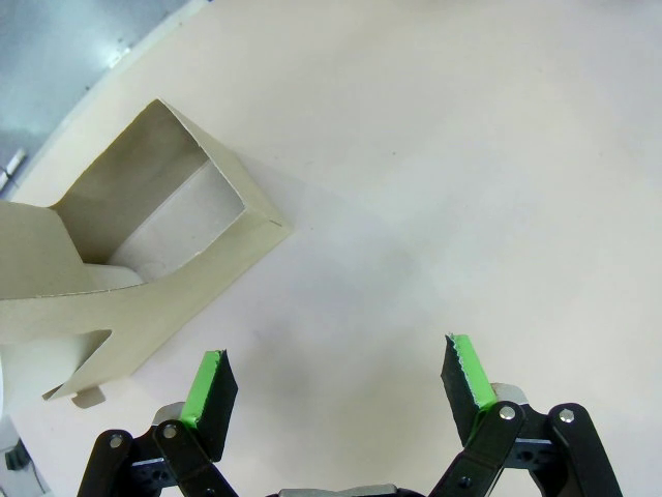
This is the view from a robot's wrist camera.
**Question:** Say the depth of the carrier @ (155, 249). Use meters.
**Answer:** Around 0.268 m.

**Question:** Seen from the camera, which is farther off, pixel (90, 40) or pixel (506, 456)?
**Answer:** Pixel (90, 40).

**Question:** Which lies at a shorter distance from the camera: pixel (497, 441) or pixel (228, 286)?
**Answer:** Pixel (497, 441).

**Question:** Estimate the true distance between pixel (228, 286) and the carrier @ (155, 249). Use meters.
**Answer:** Around 0.069 m.

